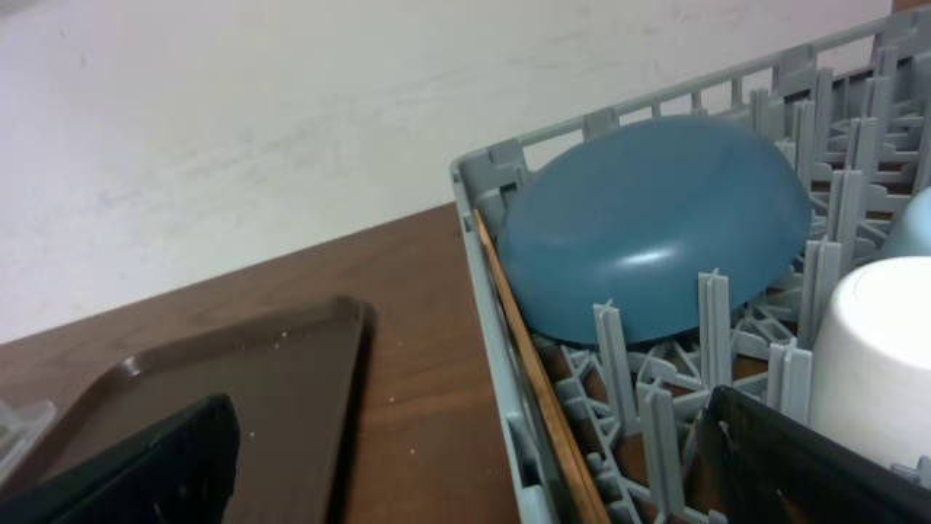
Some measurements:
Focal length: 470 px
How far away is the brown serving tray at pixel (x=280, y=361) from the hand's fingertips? I'd put it at 377 mm.
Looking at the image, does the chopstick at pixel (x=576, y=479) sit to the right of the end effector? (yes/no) yes
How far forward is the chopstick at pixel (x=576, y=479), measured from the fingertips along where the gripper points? Still 62 mm.
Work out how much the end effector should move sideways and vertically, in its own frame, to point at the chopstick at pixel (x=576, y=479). Move 45 mm right and 85 mm down.
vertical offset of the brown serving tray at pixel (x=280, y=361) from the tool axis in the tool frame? It's 192 mm down.
